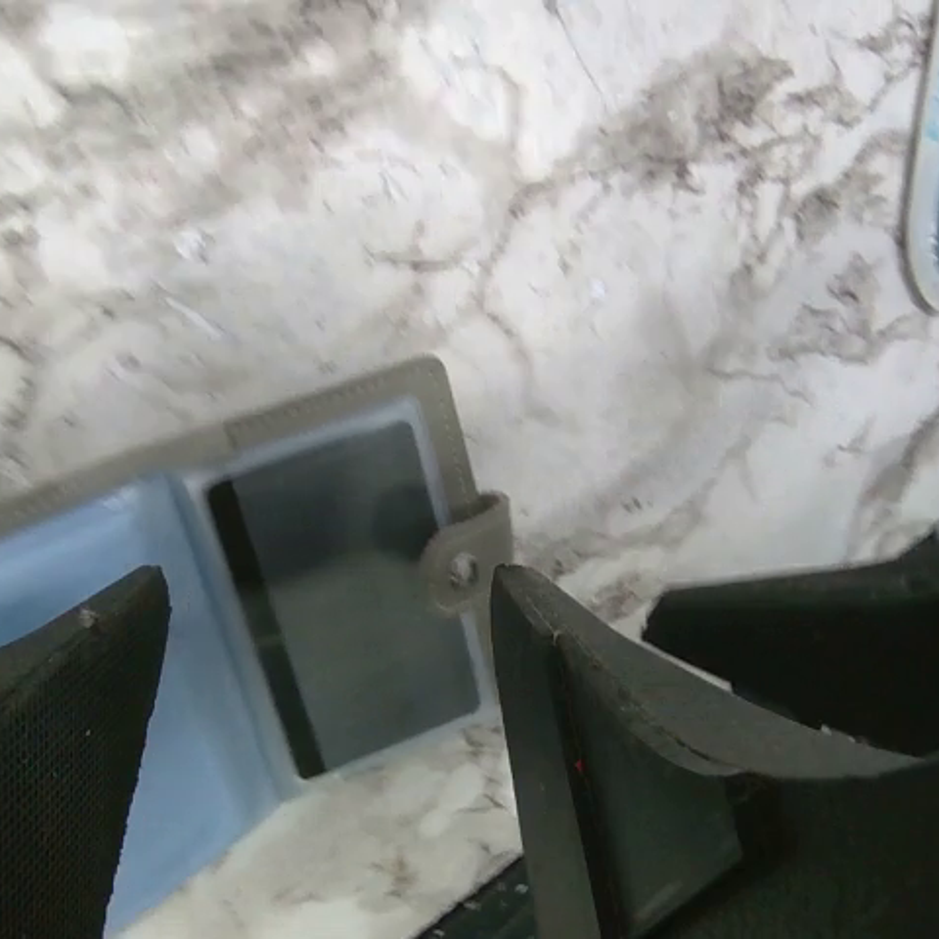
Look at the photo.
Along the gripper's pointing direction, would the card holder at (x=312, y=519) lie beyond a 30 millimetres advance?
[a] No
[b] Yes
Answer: b
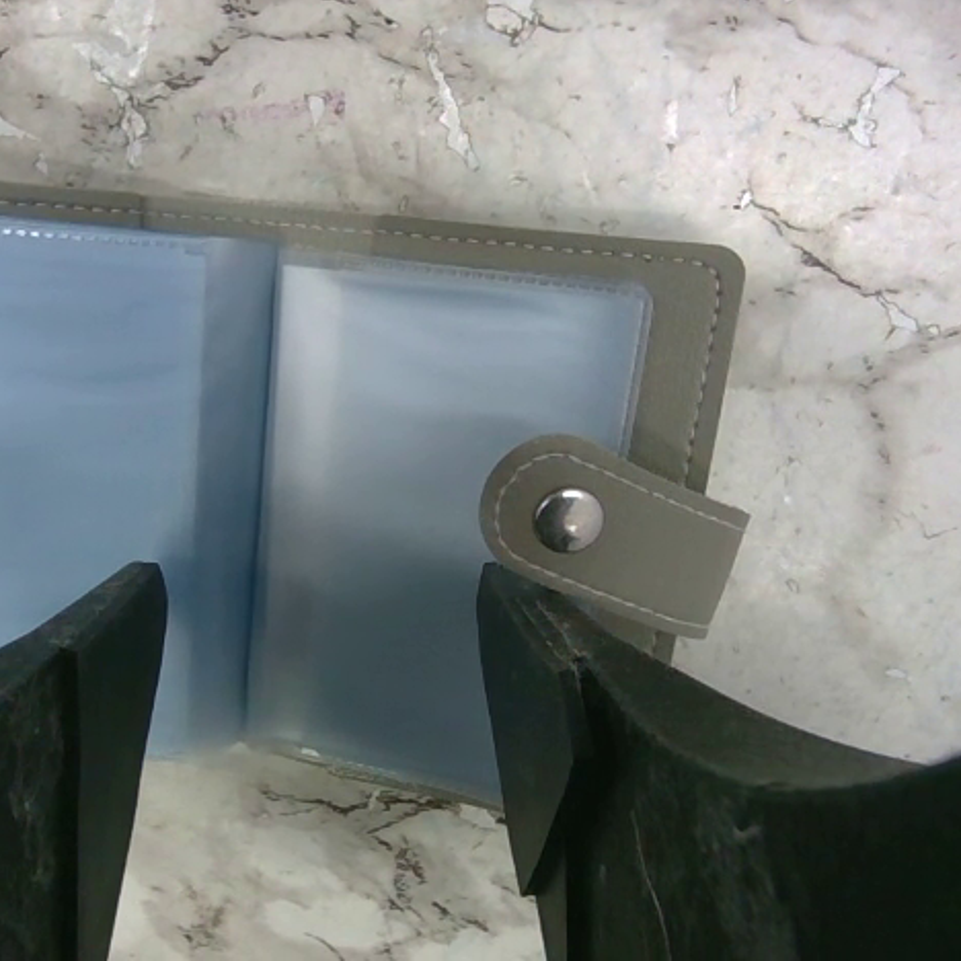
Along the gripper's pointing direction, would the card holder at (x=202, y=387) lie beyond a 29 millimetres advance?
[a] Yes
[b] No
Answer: b
